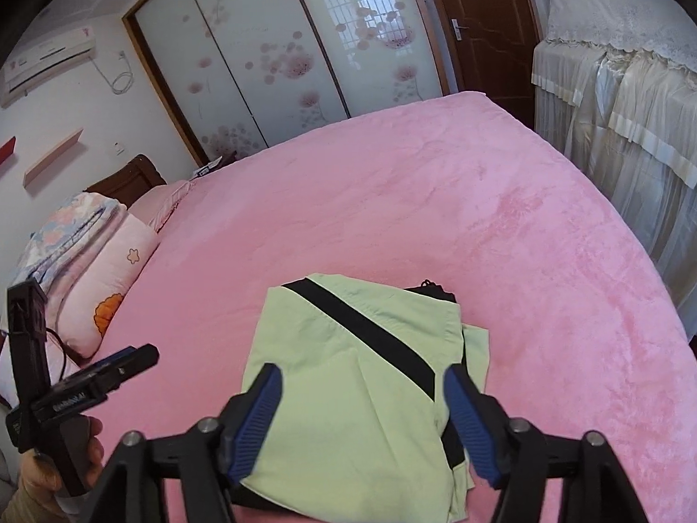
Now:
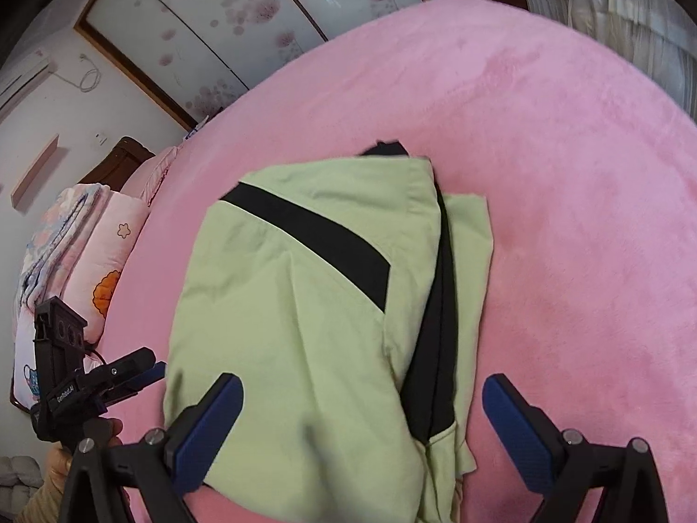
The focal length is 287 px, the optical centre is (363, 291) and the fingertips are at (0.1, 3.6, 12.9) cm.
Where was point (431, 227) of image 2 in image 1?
[458, 352]
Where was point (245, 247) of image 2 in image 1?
[316, 338]
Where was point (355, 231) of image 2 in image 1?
[411, 347]
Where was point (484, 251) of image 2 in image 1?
[484, 366]
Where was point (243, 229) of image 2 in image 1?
[315, 322]
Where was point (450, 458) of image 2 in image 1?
[463, 479]
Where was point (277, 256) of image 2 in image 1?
[345, 350]
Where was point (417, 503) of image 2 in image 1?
[449, 503]
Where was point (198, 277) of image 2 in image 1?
[269, 351]
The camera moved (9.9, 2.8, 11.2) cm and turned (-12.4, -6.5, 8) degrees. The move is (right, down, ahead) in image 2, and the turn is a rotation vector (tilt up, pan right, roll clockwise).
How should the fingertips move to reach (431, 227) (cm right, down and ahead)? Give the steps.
Same point in image 1: (458, 352)
Lens distortion: too large to triangulate
Depth ≈ 18.6 cm
Right of the camera ≈ 4.6 cm
Down from the camera ≈ -4.3 cm
Offset = (right, down, depth) - fingertips = (4.6, -4.3, 18.6) - (0.1, 3.6, 12.9) = (4.5, -7.9, 5.7) cm
If I closed now, would that point be between the fingertips? no
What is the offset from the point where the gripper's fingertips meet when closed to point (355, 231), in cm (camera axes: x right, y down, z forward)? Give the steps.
Same point in image 1: (411, 347)
Lens distortion: small
With the camera's turn undone = (411, 347) rotated by (12.4, 6.5, -8) degrees = (447, 275)
Shift in x = 447 - 355 = 92 px
Pixels from centre = 447 - 363 = 84 px
Depth = (focal length × move right - pixels from centre × move ahead) / shift = (287 × 9.9 - 84 × 11.2) / 92 = (2841.3 - 940.8) / 92 = 1900.5 / 92 = 20.7 cm
Right of the camera = (x - centre x) × depth / focal length = (355 - 363) × 20.7 / 287 = -0.6 cm
Down from the camera = (y - centre y) × depth / focal length = (231 - 291) × 20.7 / 287 = -4.3 cm
Offset = (right, down, depth) - fingertips = (-0.6, -4.3, 20.7) - (0.1, 3.6, 12.9) = (-0.7, -7.9, 7.8) cm
If I closed now, would that point be between the fingertips? no
